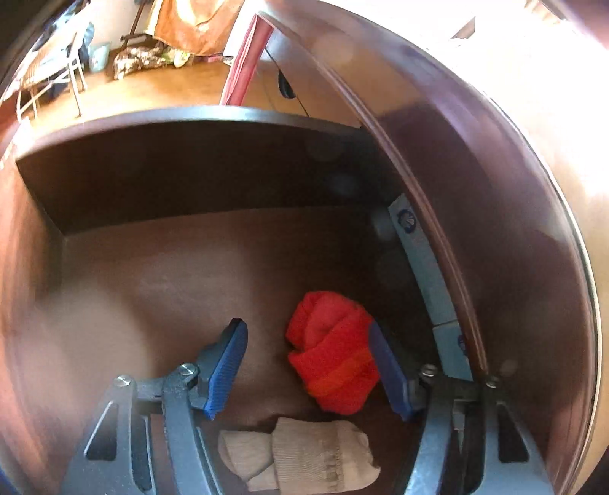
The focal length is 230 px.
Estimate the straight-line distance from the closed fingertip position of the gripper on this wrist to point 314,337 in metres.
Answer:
0.01

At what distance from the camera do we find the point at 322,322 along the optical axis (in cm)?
13.5

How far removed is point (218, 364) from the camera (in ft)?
0.26

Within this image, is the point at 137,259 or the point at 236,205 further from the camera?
the point at 236,205

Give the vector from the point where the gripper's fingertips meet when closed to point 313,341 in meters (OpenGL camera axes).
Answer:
(0.003, -0.010, -0.003)

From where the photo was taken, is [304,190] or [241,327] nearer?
[241,327]

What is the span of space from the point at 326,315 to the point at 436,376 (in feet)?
0.25

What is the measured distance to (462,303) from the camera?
0.08m

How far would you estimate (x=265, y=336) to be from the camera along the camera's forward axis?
14.7cm

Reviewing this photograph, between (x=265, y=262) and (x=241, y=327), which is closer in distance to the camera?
(x=241, y=327)

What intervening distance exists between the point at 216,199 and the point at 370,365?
0.15 metres

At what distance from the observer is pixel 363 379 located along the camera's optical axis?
0.12 metres

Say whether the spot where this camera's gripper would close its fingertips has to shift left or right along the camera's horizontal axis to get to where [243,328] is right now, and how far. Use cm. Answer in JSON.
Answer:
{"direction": "left", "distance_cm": 3.3}

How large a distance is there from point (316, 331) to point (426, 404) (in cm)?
8.4

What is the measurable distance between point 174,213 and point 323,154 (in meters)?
0.11

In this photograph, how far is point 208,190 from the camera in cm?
13.8

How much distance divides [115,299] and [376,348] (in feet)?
0.51

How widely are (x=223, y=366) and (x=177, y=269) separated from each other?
8.5 cm

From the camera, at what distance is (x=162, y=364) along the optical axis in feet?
0.37

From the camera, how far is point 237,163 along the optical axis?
0.13 metres

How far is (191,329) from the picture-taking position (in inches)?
5.07

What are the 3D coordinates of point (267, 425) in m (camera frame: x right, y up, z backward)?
(-0.025, -0.106, -0.124)

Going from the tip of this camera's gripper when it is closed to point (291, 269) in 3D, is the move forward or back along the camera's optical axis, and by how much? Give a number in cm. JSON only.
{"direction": "forward", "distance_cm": 4.1}

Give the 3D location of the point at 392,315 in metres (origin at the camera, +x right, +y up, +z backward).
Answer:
(0.076, -0.047, -0.192)

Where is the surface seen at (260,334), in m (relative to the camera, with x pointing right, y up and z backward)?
(-0.029, -0.048, -0.146)
